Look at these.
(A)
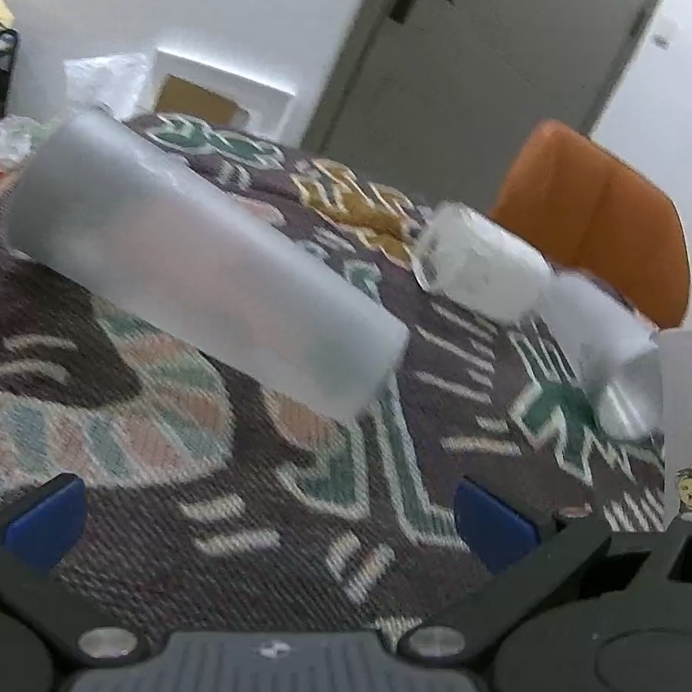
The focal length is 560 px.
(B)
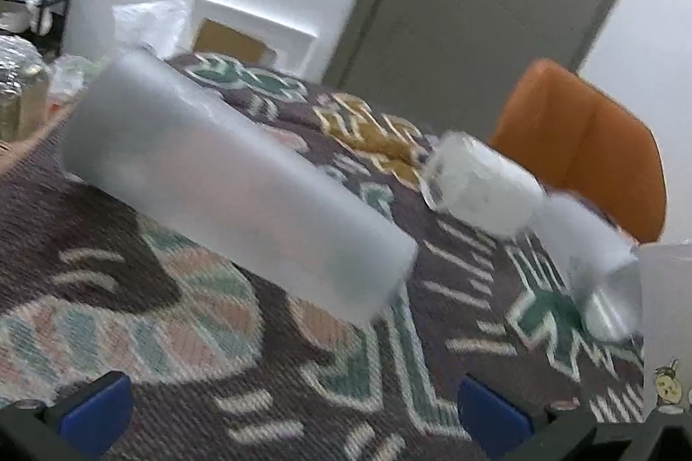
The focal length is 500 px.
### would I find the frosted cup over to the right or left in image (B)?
Left

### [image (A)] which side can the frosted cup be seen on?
Left

